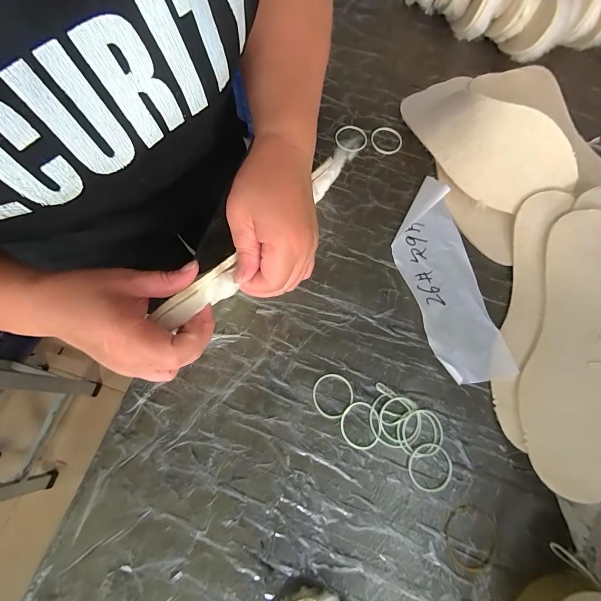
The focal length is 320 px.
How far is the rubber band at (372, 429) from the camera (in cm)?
31.0
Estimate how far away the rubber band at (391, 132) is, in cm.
42.7
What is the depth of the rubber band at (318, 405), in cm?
31.9
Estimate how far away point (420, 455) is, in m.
0.30
